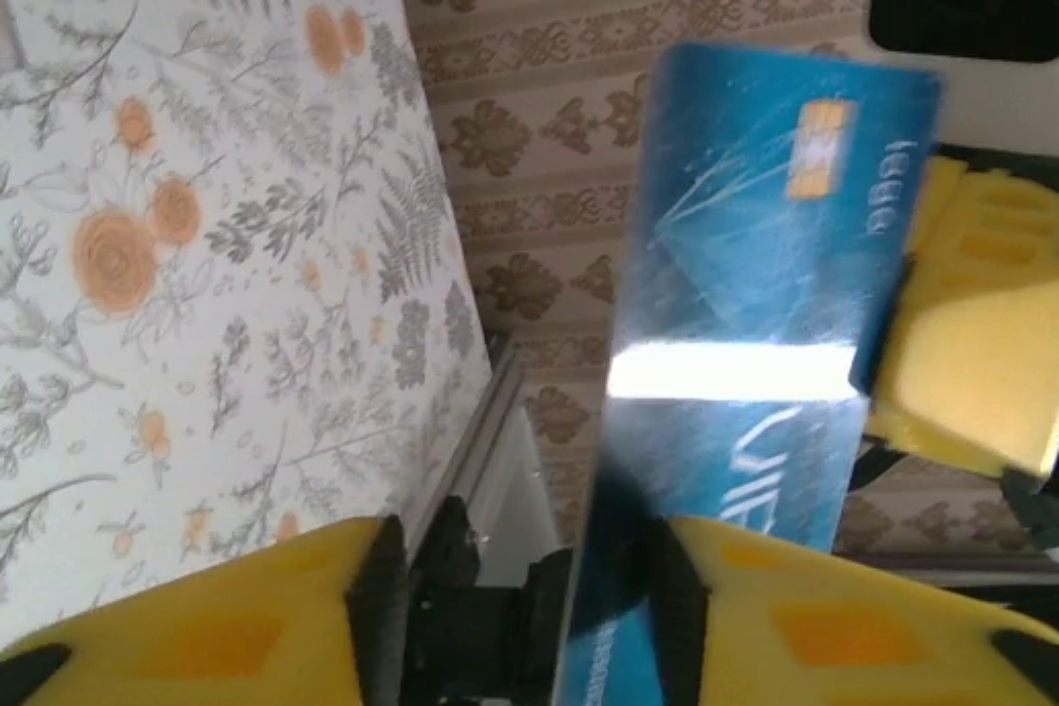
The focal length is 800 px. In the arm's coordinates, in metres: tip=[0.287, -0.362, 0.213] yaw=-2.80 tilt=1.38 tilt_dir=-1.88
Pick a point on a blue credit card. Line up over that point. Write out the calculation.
Blue credit card: at (782, 161)
Spot straight below the gripper: (529, 552)
Gap right in the picture ≈ -0.011 m, ignoring height (the point only appears right of the landing spot because of the viewpoint)
Gap up in the picture ≈ 0.040 m
Picture right, in the arm's axes = (cos(yaw), sin(yaw)) = (cos(-2.80), sin(-2.80)) = (-0.942, -0.335)
Picture up, in the arm's axes = (-sin(yaw), cos(yaw)) = (0.335, -0.942)
Move = gap right × picture right + gap up × picture up = -0.011 × (-0.942, -0.335) + 0.040 × (0.335, -0.942) = (0.024, -0.034) m
Target = tip + move = (0.287, -0.362) + (0.024, -0.034) = (0.311, -0.396) m
Distance to move = √(0.024² + (-0.034)²) = 0.042 m
Lined up to begin with (within 0.02 m)? 0.042 ≥ 0.02, so no
